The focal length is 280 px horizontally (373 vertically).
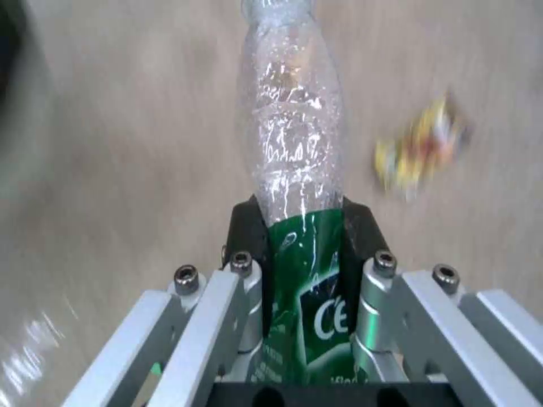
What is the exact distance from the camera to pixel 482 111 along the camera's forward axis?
0.527m

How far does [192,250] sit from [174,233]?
0.034 metres

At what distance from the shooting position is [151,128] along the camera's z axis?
0.462 metres

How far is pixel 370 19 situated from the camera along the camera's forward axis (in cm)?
59.9

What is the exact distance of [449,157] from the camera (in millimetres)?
483

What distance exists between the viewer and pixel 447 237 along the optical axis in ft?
1.404

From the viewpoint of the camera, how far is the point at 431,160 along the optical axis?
47.4cm

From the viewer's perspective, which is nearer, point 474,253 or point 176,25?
point 474,253

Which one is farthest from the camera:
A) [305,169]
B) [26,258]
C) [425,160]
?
[425,160]

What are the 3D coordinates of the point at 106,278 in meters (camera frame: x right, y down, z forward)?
(-0.225, 0.076, 0.371)

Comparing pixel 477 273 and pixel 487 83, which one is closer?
pixel 477 273

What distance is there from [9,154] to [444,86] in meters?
0.764

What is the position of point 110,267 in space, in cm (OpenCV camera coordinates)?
(-22.3, 6.4, 37.7)

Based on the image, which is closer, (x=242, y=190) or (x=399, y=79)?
(x=242, y=190)

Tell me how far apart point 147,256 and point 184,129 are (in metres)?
0.173

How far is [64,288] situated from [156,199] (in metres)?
0.144

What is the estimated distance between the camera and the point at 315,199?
0.113 m

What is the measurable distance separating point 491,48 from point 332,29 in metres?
0.344

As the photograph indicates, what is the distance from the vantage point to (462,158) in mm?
484

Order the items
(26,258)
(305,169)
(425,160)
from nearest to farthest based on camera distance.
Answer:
(305,169), (26,258), (425,160)

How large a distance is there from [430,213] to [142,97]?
507mm

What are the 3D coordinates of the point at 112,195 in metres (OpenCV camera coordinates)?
(-0.241, -0.010, 0.413)

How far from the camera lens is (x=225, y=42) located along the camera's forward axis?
0.545 m
